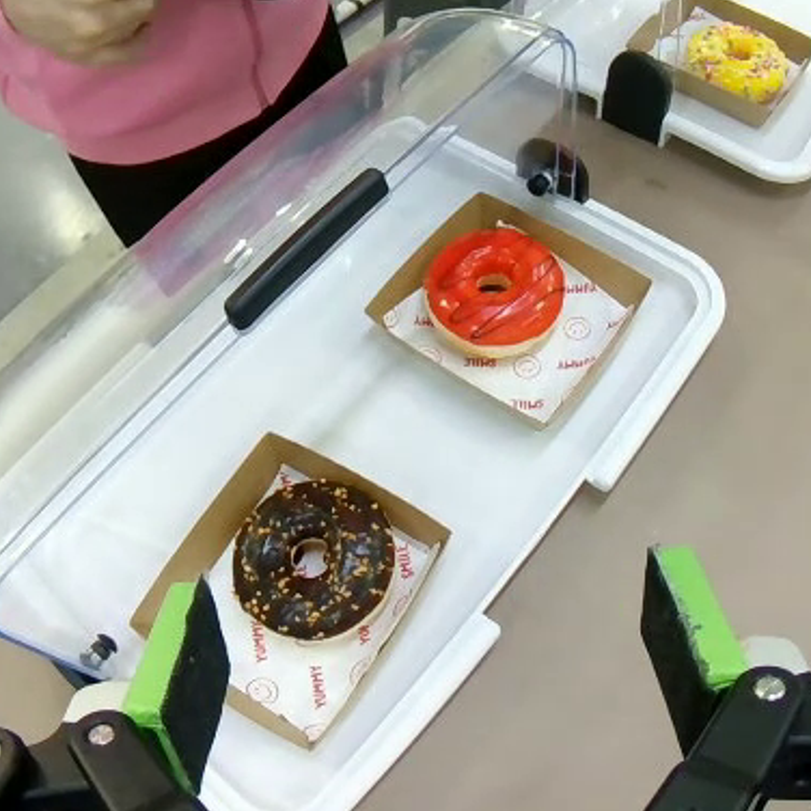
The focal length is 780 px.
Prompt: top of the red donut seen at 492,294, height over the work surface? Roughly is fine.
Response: 4 centimetres

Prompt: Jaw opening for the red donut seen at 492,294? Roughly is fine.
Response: 9 centimetres

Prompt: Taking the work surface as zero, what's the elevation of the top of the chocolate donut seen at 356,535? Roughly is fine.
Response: 4 centimetres

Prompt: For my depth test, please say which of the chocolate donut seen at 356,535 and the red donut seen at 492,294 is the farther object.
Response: the red donut

